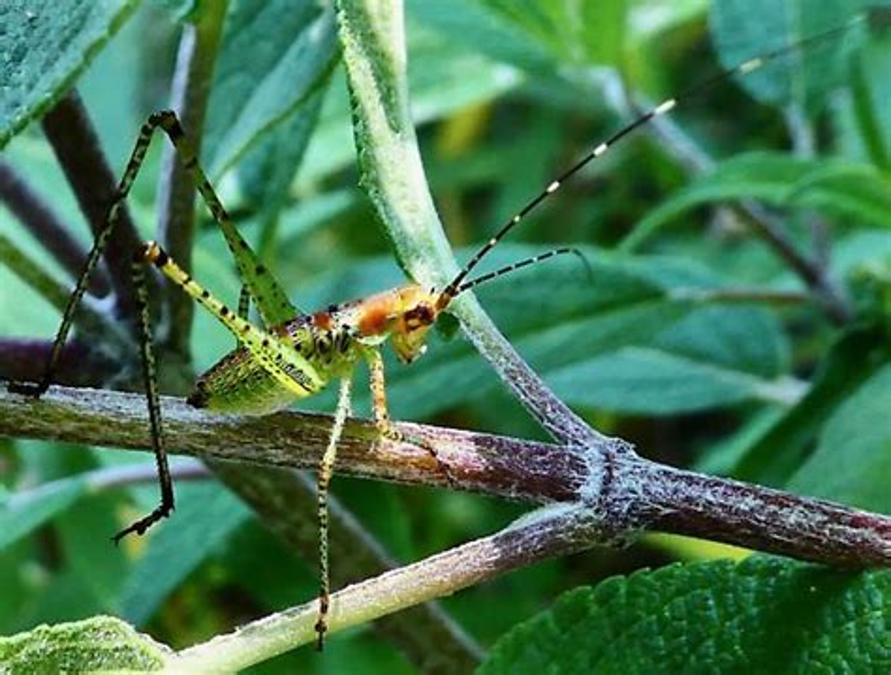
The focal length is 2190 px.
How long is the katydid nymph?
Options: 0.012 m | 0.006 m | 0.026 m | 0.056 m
0.056 m

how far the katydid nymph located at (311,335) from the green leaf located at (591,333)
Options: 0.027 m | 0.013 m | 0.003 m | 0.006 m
0.027 m

